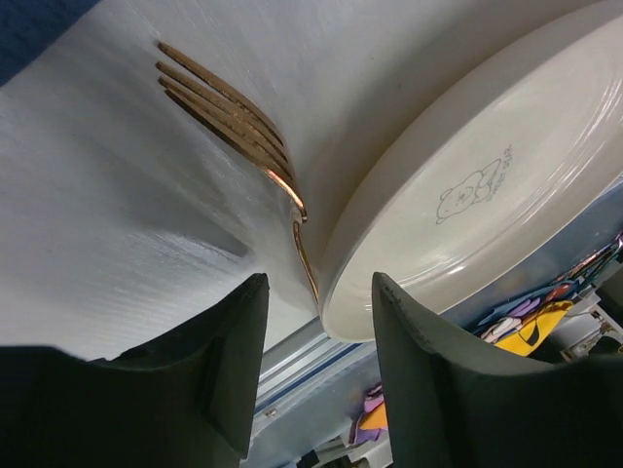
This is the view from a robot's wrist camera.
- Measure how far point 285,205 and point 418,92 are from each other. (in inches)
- My estimate is 2.3 inches.
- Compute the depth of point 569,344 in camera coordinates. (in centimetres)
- 87.5 centimetres.
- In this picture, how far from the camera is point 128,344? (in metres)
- About 0.152 metres from the camera.
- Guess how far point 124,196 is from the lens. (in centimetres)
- Its depth is about 9.9 centimetres.
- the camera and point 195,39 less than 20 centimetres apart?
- yes
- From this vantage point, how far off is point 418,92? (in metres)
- Looks like 0.123 metres.
